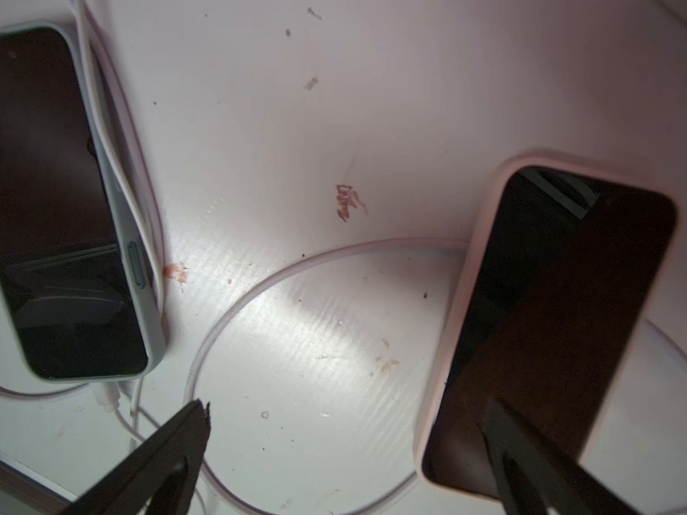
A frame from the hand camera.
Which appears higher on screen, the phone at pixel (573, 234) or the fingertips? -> The phone at pixel (573, 234)
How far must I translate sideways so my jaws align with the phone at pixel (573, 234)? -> Right: 9.7 cm
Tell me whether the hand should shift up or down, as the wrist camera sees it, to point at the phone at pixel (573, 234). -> Up
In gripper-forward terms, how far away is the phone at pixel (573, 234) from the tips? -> Around 5.0 cm
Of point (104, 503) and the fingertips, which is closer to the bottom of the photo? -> Point (104, 503)
